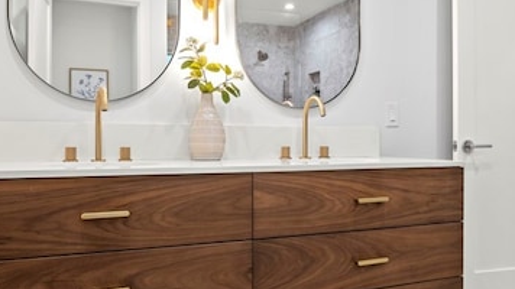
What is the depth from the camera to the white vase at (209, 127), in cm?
191.0
